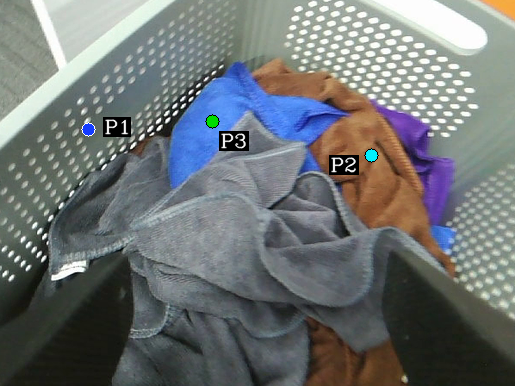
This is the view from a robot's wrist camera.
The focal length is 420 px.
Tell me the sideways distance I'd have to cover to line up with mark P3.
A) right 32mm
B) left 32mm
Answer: B
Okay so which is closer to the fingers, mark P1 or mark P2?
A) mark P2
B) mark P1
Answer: B
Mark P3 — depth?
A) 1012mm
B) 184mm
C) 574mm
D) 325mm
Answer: D
